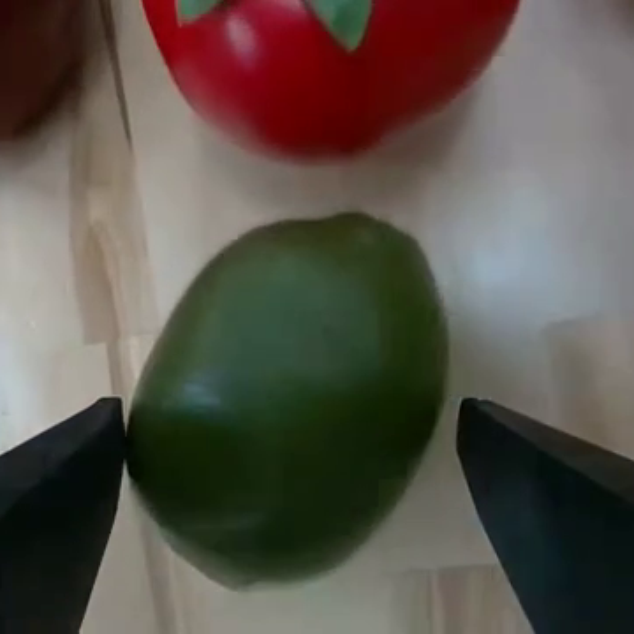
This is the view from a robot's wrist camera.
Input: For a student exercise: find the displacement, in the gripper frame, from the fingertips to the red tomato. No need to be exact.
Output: right by 0.00 m, then up by 0.06 m, then back by 0.00 m
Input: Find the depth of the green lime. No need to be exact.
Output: 0.09 m
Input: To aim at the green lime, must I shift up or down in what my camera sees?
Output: up
